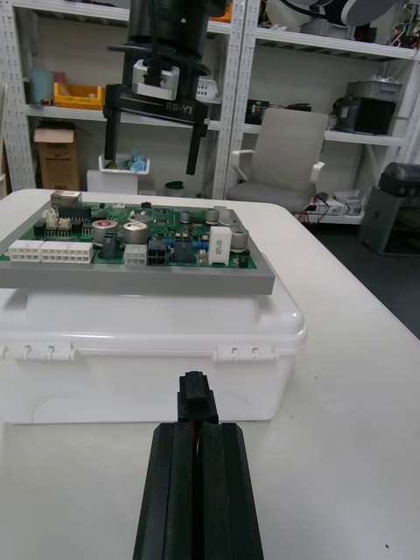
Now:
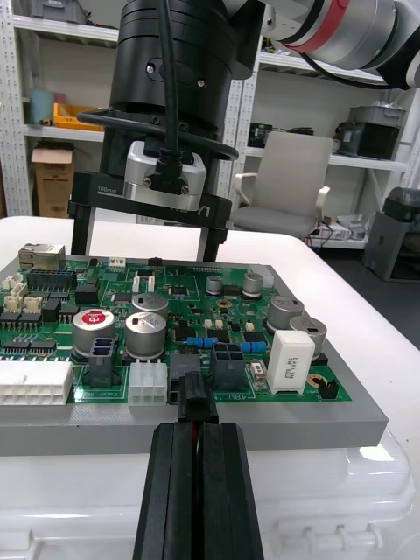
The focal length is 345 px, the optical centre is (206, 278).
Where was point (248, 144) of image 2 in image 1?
[246, 121]
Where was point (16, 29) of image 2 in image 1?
[14, 8]
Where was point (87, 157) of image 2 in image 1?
[88, 136]
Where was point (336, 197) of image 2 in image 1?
[334, 173]
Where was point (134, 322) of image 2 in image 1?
[128, 225]
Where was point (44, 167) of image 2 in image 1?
[46, 147]
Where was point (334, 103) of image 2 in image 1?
[332, 78]
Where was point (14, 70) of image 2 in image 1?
[14, 50]
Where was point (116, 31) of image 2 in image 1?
[114, 8]
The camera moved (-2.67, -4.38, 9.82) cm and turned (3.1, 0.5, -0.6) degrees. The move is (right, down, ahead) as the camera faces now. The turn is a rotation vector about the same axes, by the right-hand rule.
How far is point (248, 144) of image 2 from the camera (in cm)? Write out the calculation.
Same point in image 1: (246, 121)
Lens distortion: small
With the camera's turn undone = (246, 121) rotated by (-3.1, -0.5, 0.6) degrees = (244, 144)
Parallax in x = 244 − 248 = -4 px, too small to triangulate
Depth by eye ≈ 239.8 cm
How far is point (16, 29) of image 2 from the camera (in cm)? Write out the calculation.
Same point in image 1: (14, 8)
Lens distortion: too large to triangulate
Depth by eye ≈ 197.2 cm
